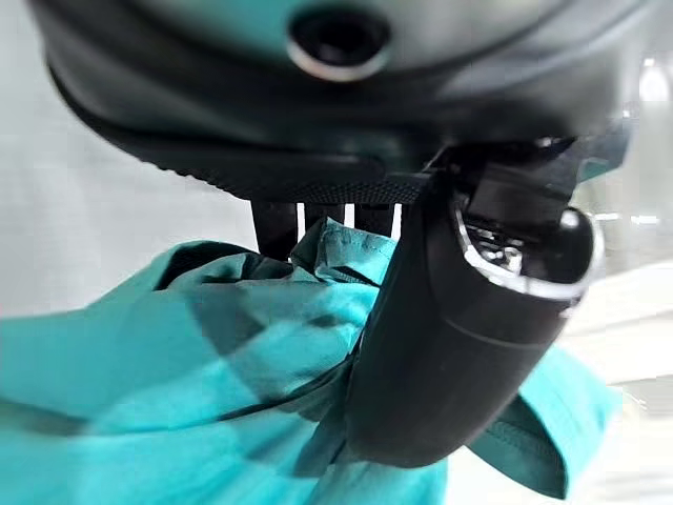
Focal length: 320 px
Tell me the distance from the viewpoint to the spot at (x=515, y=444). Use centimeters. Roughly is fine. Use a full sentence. Along the camera's viewing axis, the spot at (x=515, y=444) is 10 centimeters out.
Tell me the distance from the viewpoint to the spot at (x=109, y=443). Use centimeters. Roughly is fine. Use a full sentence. Along the camera's viewing axis, the spot at (x=109, y=443) is 9 centimeters out.
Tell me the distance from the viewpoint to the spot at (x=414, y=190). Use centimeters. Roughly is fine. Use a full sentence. Along the camera's viewing axis, the spot at (x=414, y=190) is 7 centimeters out.
